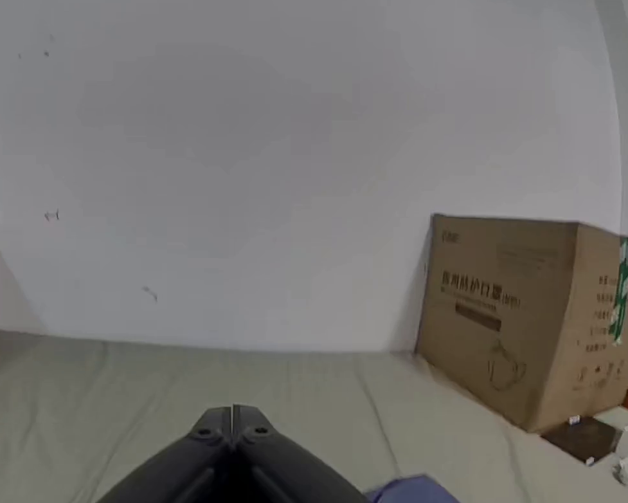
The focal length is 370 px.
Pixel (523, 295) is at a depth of 33.4 inches.
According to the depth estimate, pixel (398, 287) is 49.8 inches from the camera.
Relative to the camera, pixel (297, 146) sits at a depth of 43.7 inches.
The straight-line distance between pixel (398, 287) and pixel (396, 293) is 0.8 inches.
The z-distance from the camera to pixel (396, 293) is 49.8 inches.
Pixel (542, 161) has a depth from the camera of 56.5 inches.
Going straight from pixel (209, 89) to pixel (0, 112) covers 27.7 inches.
